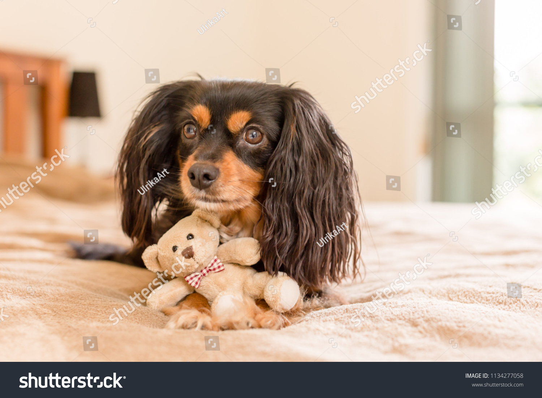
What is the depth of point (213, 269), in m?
0.782
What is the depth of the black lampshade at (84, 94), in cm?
214.3
